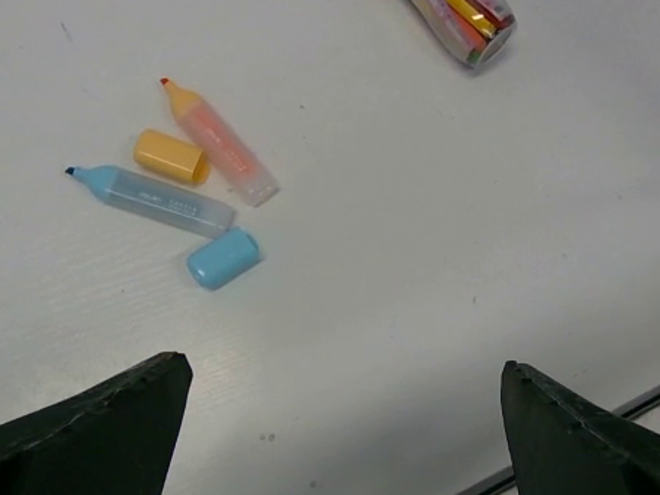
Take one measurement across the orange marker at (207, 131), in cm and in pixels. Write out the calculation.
Real span ≈ 10.4 cm
Opposite edges: (162, 79), (267, 199)
Span in the image = sqrt((267 - 162)^2 + (199 - 79)^2) = 159 px
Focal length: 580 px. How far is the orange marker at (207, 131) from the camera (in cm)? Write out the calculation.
Distance = focal length * real span / span in the image = 580 * 10.4 / 159 = 37.9 cm
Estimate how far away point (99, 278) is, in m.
0.354
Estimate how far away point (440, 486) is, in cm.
37.1
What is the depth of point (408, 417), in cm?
37.5
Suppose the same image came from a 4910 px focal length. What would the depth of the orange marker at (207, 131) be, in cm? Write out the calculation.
Distance = focal length * real span / span in the image = 4910 * 10.4 / 159 = 321.2 cm
